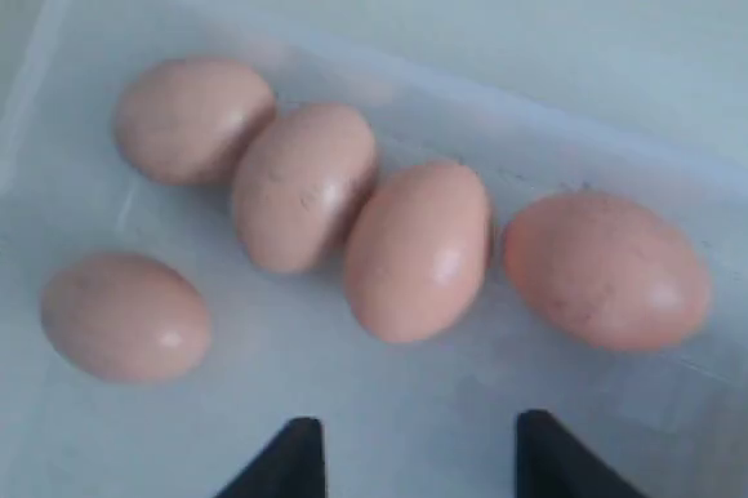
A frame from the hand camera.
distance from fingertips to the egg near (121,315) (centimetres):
12.9
